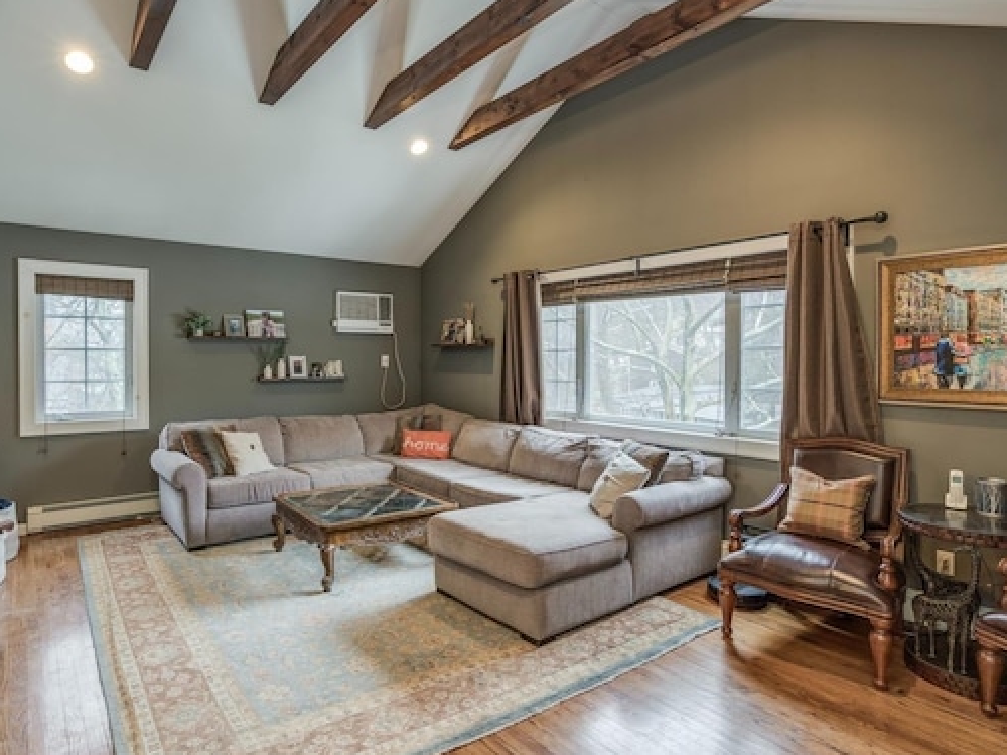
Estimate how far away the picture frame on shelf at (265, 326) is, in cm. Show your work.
Edge pixels: (244, 323), (285, 323)
Physical span ≈ 36.7 cm
Span in the image = 285 − 244 = 41 px
Focal length ≈ 610 px
Distance from the camera = focal length × physical span ÷ span in the image = 610 × 36.7 ÷ 41 = 546.0 cm
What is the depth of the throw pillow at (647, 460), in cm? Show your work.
Edge pixels: (624, 451), (669, 452)
Physical span ≈ 28.0 cm
Span in the image = √((669 − 624)² + (452 − 451)²) = 45 px
Distance from the camera = focal length × physical span ÷ span in the image = 610 × 28.0 ÷ 45 = 379.6 cm
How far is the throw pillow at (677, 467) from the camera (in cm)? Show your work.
Edge pixels: (660, 473), (703, 466)
Physical span ≈ 26.1 cm
Span in the image = √((703 − 660)² + (473 − 466)²) = 44 px
Distance from the camera = focal length × physical span ÷ span in the image = 610 × 26.1 ÷ 44 = 361.8 cm
